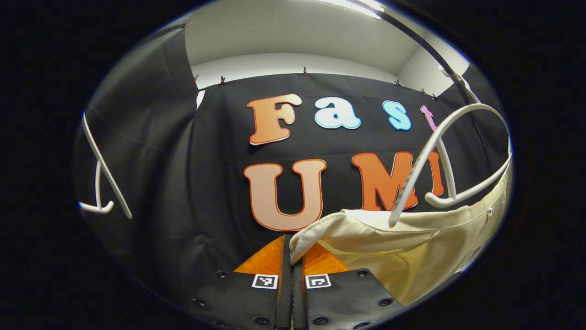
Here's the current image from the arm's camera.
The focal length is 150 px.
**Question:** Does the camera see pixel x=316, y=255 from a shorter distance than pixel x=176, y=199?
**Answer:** yep

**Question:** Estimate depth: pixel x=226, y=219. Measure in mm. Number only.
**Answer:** 545

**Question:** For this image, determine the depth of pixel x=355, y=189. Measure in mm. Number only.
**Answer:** 534

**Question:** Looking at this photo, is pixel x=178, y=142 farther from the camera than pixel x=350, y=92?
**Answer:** nope

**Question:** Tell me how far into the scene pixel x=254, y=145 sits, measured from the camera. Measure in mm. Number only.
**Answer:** 624

